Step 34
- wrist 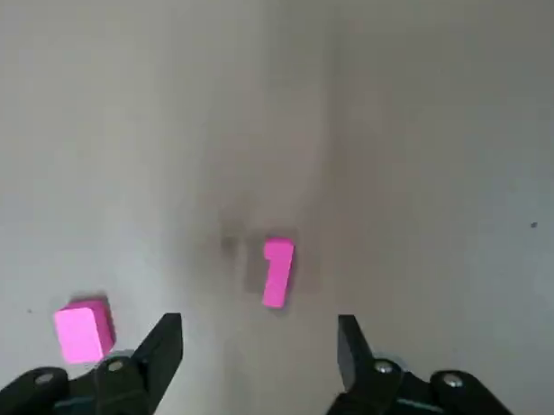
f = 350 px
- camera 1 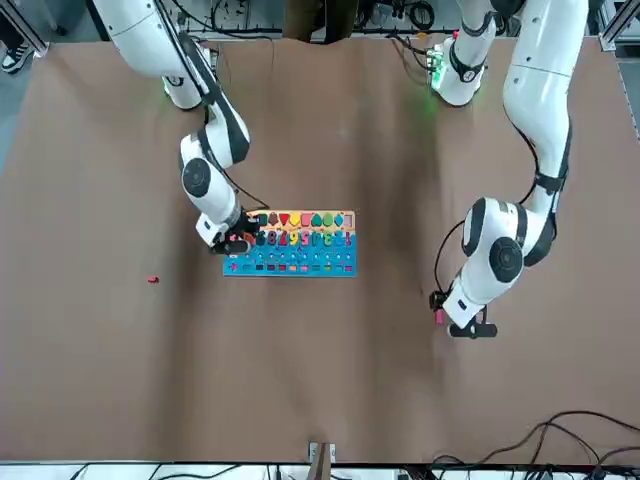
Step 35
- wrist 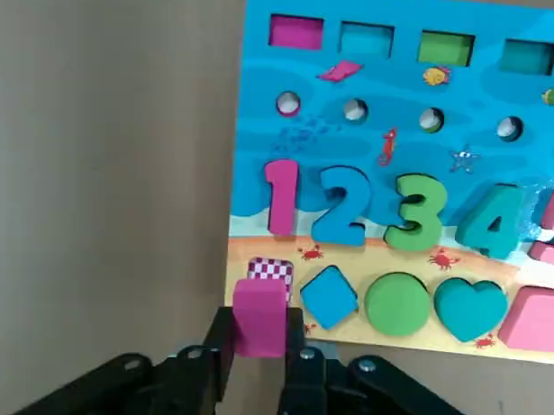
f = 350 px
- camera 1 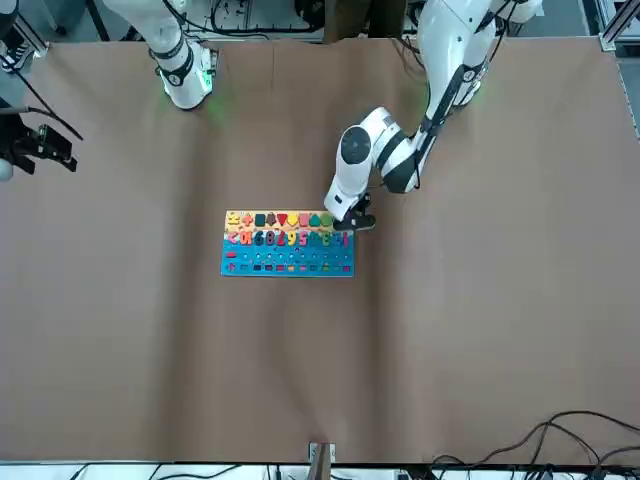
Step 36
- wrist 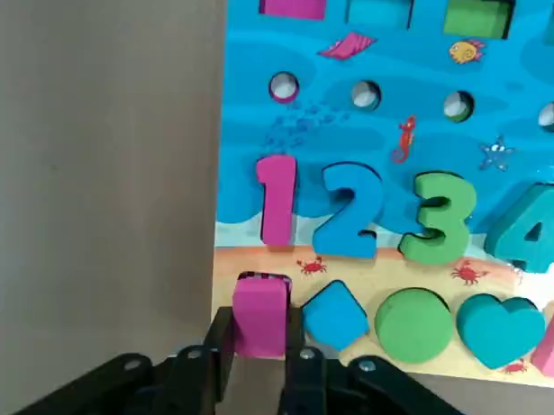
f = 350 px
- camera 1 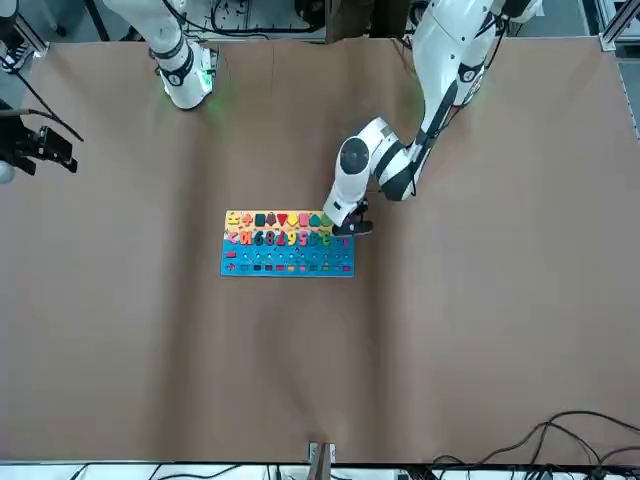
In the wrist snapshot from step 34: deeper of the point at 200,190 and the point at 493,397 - the point at 200,190
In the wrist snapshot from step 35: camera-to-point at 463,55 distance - 15.8 cm
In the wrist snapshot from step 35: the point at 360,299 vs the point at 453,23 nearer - the point at 453,23
